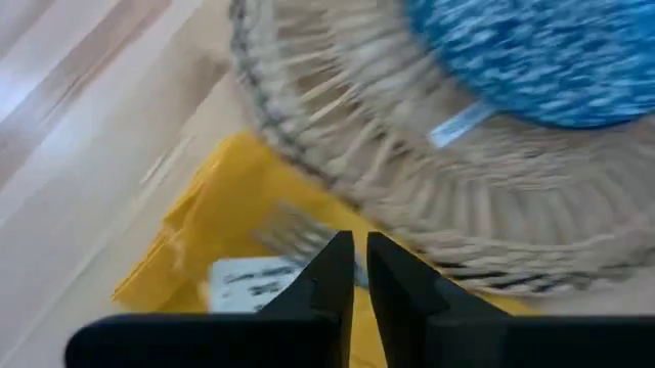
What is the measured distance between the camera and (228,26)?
218 millimetres

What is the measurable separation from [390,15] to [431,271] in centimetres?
20.9

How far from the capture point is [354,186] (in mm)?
193

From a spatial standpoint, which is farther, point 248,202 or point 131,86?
point 131,86

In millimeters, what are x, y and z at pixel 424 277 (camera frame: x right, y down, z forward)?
(21, 20, 73)

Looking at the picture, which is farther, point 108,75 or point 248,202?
point 108,75

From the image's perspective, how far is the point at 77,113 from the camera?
0.200 m

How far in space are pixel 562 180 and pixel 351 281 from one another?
200 millimetres

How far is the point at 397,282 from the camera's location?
2.82 inches

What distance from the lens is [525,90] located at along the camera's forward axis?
8.41 inches

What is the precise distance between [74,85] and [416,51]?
0.726 ft

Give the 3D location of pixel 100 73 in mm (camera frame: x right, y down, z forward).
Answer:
(-146, -72, 208)

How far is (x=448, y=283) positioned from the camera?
7.0 centimetres

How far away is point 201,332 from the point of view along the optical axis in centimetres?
3.5

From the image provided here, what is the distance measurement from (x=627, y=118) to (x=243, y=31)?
252 mm

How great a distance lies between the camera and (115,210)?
0.189 m
